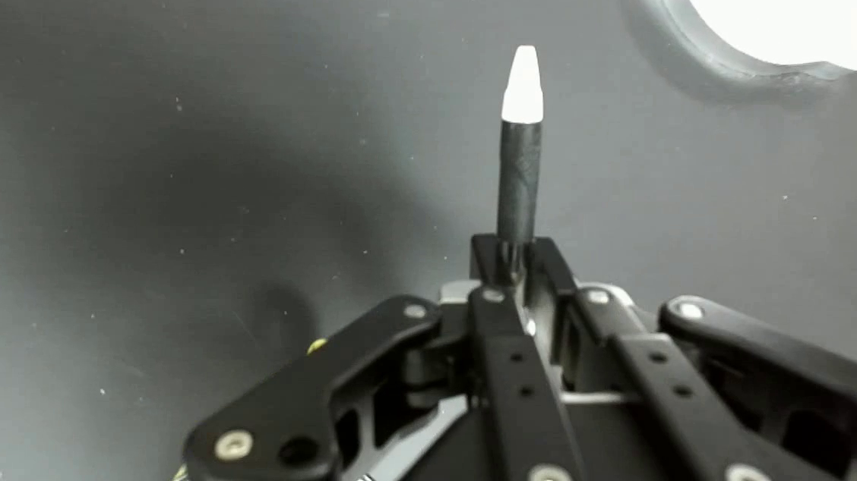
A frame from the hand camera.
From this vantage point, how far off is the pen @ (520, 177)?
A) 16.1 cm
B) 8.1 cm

A

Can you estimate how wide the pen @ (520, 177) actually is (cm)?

1.1 cm.

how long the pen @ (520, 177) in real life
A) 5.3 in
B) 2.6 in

B

